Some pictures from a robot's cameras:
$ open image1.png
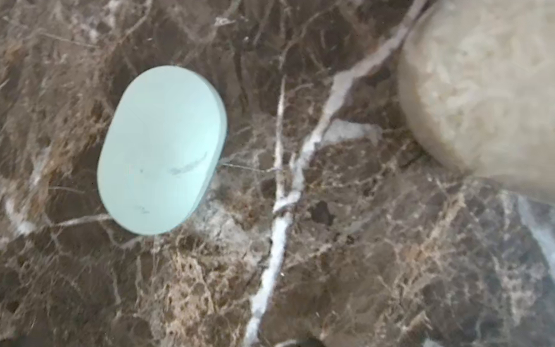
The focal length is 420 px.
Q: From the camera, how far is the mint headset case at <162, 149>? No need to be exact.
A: 146 millimeters
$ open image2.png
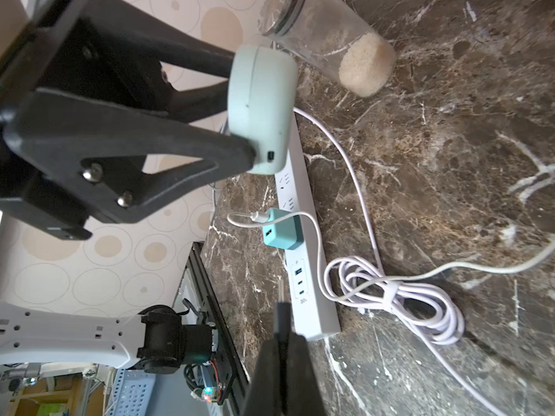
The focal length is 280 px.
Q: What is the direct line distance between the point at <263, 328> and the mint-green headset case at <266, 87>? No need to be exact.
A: 401 millimeters
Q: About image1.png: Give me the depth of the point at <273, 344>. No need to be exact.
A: 177 millimeters
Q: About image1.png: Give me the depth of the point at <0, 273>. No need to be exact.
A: 181 millimeters
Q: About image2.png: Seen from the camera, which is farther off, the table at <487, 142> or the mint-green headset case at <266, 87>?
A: The table
